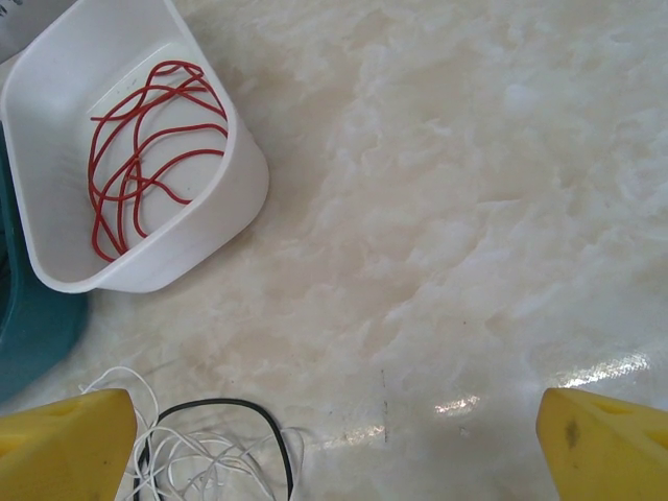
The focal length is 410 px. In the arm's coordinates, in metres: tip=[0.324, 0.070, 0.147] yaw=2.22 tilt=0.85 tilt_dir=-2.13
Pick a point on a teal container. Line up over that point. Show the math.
Teal container: at (43, 324)
Where the gripper would land: (431, 400)
Gap right in the picture ~ -0.242 m
Gap up in the picture ~ 0.047 m
Picture right, in the arm's axes = (cos(yaw), sin(yaw)) = (cos(2.22), sin(2.22)) = (-0.605, 0.797)
Picture up, in the arm's axes = (-sin(yaw), cos(yaw)) = (-0.797, -0.605)
Move = gap right * picture right + gap up * picture up = -0.242 * (-0.605, 0.797) + 0.047 * (-0.797, -0.605) = (0.109, -0.221) m
Target = tip + move = (0.324, 0.070) + (0.109, -0.221) = (0.433, -0.151) m
Length of the move = sqrt(0.109**2 + (-0.221)**2) = 0.246 m
Lined up to begin with (within 0.02 m)? 0.246 >= 0.02, so no
